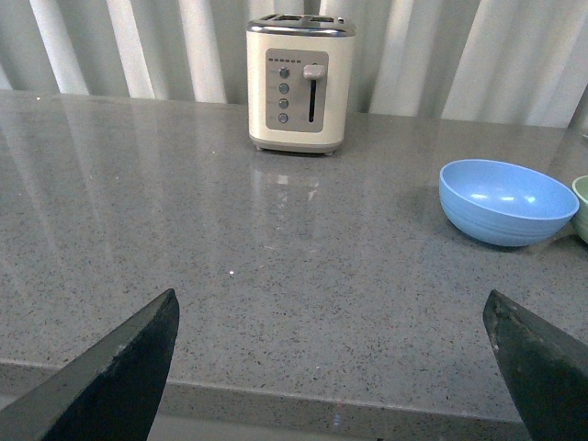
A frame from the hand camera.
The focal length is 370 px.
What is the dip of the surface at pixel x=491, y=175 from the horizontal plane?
73°.

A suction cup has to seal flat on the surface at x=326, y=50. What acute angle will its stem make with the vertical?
85°.

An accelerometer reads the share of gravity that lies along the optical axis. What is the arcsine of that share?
32°.

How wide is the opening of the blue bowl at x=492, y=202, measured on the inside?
127mm.

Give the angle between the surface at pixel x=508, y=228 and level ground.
76°.

